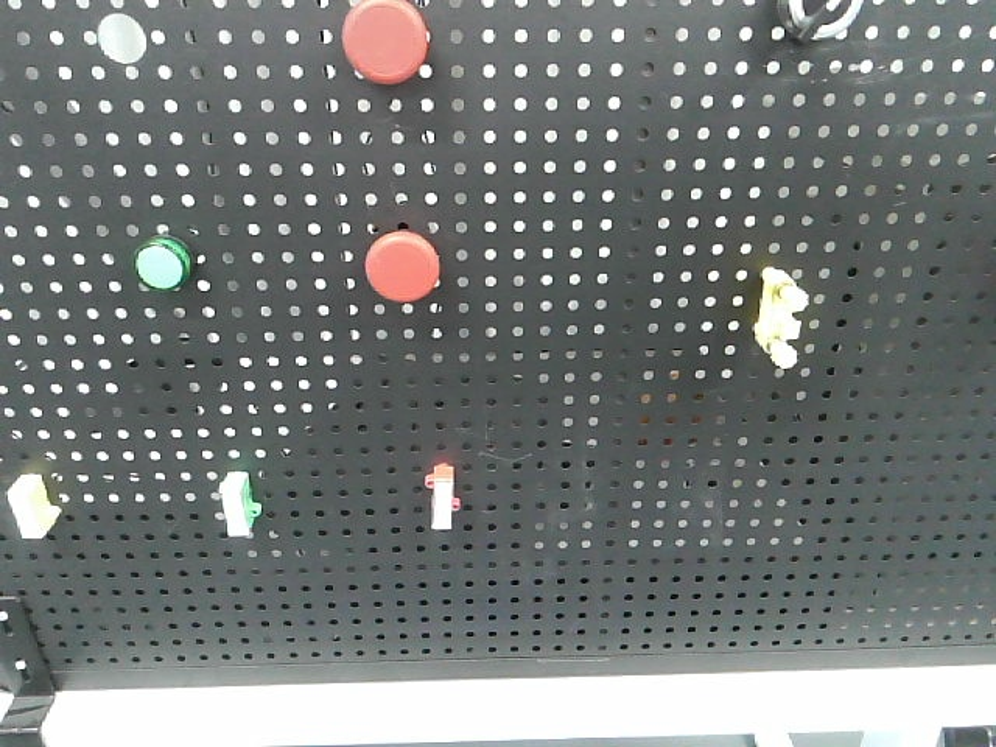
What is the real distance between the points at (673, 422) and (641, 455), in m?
0.029
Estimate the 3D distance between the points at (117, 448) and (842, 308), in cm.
44.4
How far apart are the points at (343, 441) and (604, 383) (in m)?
0.163
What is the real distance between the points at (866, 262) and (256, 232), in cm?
34.1
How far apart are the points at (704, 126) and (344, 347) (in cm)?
23.0
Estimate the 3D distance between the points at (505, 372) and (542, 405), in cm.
3.2
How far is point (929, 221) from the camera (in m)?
0.426
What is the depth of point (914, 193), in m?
0.419
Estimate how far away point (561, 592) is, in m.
0.530
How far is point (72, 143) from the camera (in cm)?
38.7
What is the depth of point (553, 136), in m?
0.395
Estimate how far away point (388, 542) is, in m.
0.506
